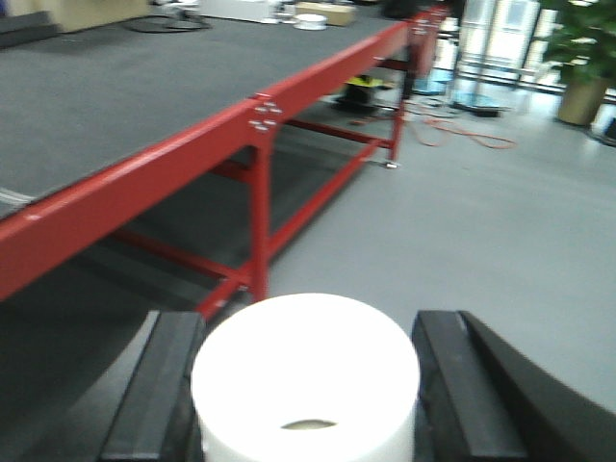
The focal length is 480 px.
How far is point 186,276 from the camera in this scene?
5.795 feet

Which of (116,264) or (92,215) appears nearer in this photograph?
(92,215)

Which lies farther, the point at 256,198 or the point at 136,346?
the point at 256,198

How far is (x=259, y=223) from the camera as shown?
4.603ft

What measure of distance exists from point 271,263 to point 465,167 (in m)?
1.342

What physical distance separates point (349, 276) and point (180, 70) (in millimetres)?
925

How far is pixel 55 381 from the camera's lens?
136.8cm

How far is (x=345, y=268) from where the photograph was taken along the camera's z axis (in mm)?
1823

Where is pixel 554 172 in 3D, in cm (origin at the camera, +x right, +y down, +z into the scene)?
(136.3, -23.7, 264.7)

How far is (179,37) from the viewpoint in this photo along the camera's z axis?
170.1cm

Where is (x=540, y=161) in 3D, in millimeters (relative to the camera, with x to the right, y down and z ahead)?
(1339, -314, 2760)

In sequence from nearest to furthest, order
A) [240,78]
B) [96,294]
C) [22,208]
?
1. [22,208]
2. [240,78]
3. [96,294]

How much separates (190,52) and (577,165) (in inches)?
90.23

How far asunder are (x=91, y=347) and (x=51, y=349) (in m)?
0.119

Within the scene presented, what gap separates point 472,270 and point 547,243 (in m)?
0.439

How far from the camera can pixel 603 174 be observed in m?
2.668

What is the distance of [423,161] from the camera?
2.659m

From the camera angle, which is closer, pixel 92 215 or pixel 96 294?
pixel 92 215

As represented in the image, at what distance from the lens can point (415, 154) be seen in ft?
8.986

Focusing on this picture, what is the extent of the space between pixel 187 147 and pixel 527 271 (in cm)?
145.5

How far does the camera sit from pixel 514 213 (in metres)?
2.239

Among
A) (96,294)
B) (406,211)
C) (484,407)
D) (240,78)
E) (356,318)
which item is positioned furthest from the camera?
(406,211)

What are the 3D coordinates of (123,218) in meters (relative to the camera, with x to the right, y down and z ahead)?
(-0.330, 0.004, 0.862)
